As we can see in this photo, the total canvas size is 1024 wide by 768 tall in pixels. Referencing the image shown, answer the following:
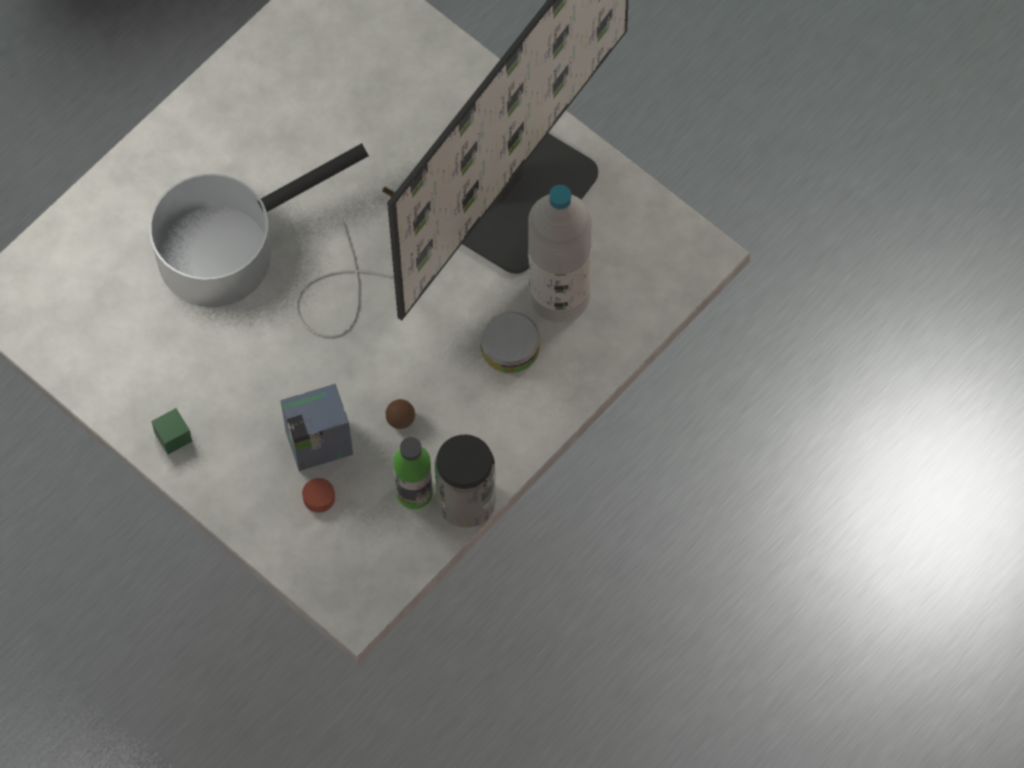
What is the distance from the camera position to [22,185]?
20.392 feet

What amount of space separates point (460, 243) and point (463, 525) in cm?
41.3

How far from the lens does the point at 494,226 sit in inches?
201.58

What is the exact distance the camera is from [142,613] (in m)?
5.876

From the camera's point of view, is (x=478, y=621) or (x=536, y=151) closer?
(x=536, y=151)

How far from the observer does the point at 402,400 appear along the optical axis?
497.5 centimetres

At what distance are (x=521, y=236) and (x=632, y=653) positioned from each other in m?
0.998

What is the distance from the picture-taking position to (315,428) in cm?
487.7

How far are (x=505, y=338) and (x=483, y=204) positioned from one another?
19.4cm

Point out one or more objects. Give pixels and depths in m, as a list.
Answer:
- cylinder (318, 495): 4.934 m
- ball (400, 414): 4.962 m

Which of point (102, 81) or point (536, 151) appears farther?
point (102, 81)

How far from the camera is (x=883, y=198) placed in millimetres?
6188

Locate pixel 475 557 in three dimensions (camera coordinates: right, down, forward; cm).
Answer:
(-6.1, 29.1, 591.2)

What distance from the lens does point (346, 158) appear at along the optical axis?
504.5 centimetres

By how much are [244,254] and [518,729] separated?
1087 millimetres

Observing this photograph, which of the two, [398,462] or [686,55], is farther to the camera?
[686,55]

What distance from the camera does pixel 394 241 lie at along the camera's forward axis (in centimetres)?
476.4

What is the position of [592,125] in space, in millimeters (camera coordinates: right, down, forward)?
(143, -459, 6255)
